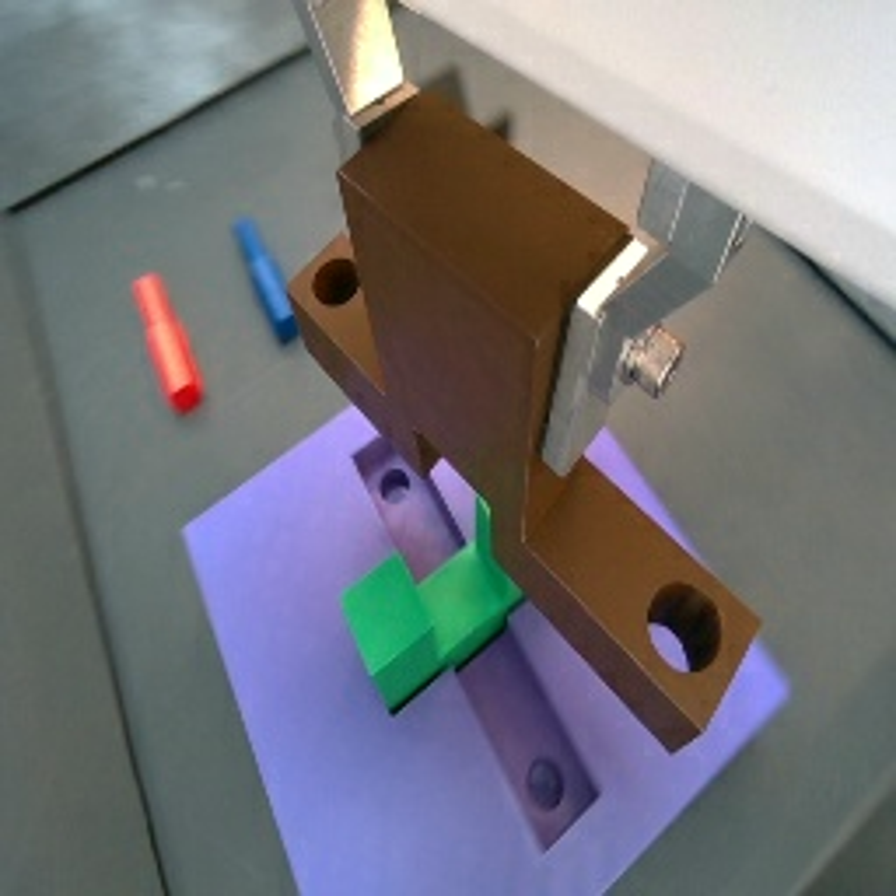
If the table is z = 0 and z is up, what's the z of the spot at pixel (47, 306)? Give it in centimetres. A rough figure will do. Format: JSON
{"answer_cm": 0}
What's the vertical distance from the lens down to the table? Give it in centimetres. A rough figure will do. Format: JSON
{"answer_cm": 33}
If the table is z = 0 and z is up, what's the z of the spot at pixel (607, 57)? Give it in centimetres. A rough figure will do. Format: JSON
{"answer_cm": 29}
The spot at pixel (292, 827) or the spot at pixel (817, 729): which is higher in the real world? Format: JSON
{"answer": "spot at pixel (292, 827)"}
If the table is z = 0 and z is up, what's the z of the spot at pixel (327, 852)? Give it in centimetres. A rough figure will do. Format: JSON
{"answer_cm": 5}
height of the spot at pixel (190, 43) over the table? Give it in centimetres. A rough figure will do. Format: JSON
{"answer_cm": 4}
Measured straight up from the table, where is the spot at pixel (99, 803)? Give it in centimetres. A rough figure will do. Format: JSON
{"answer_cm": 2}
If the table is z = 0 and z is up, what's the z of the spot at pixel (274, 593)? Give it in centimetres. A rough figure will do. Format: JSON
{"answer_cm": 5}
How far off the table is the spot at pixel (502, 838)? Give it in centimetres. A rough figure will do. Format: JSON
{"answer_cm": 5}
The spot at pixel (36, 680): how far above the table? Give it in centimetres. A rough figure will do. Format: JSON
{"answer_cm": 4}
